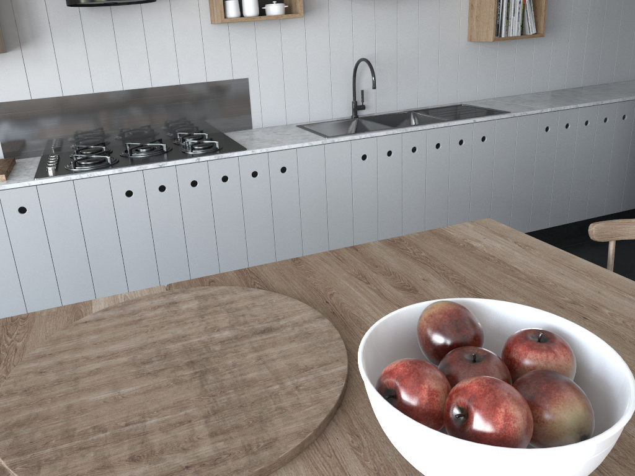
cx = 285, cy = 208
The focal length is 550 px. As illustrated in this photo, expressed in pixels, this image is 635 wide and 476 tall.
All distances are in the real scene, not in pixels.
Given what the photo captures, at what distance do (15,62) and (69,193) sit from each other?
0.82 metres

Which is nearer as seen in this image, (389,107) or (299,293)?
(299,293)

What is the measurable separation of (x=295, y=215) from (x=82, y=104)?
1.27 metres

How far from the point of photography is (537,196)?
3.40m

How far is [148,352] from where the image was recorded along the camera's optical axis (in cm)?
100

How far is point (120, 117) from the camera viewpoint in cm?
298

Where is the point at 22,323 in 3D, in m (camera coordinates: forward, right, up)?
(1.17, -0.57, -0.25)

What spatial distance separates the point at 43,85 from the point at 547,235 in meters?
3.13

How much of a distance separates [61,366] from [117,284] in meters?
1.73

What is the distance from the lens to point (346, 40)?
3.30m

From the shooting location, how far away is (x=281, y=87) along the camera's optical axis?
325cm

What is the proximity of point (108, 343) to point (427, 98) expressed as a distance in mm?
3019

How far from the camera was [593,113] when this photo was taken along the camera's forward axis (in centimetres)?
337

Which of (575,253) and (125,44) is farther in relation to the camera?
(575,253)

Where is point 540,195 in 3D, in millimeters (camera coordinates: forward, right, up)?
(3411, 1584, 82)

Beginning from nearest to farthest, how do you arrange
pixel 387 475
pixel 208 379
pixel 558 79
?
pixel 387 475 → pixel 208 379 → pixel 558 79

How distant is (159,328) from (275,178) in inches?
68.8

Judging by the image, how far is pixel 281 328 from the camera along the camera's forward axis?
3.45 ft

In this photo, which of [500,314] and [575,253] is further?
[575,253]

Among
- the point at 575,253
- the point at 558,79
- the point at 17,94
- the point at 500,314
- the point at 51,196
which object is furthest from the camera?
the point at 558,79

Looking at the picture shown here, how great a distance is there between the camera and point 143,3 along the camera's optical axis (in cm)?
279

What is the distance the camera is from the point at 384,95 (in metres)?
3.49

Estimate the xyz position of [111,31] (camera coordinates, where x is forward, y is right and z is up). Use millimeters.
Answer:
(2853, -909, 921)
